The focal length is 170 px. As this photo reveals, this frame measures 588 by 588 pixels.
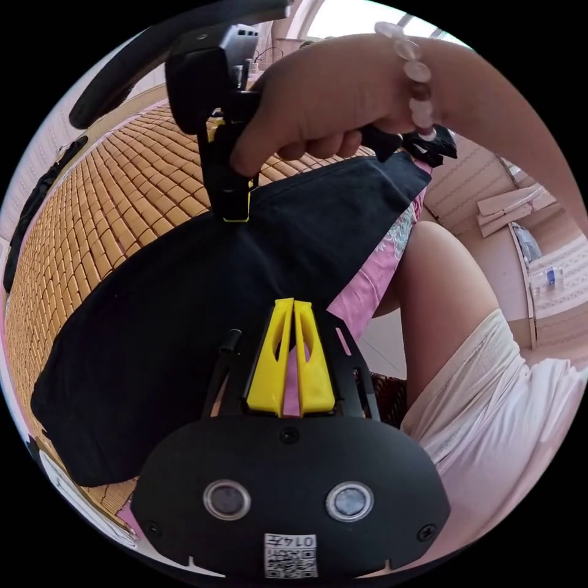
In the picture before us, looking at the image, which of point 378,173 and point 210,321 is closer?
point 210,321

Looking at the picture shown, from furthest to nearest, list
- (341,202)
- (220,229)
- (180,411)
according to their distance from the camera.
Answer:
(341,202), (220,229), (180,411)

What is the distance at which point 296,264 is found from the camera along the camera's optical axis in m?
0.177

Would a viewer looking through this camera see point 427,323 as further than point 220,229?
Yes

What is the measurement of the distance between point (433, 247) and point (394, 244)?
87 mm

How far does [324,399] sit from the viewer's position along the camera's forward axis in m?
0.063

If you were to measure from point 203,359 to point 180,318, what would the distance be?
0.045m

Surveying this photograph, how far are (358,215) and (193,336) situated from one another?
24.5 centimetres

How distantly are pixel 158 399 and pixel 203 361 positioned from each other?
69mm

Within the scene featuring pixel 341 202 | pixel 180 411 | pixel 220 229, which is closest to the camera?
pixel 180 411

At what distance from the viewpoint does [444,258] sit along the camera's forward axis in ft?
0.710

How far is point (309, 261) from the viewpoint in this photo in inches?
7.10

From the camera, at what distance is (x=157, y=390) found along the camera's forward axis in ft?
0.403

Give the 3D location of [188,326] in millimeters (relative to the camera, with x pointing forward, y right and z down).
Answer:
(144, -102, 24)

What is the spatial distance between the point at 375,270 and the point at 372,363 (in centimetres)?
67.1

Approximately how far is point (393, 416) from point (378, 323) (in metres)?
0.575

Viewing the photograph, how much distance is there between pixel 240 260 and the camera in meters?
0.165

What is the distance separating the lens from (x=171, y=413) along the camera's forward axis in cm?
12.2

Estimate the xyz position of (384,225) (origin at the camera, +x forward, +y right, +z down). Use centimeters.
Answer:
(22.1, 12.9, -11.0)

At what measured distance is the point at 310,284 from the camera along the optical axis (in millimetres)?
176

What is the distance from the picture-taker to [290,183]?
201 mm

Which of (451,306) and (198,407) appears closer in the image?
(198,407)

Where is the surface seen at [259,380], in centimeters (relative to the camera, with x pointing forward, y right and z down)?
(6.9, -1.6, 3.5)
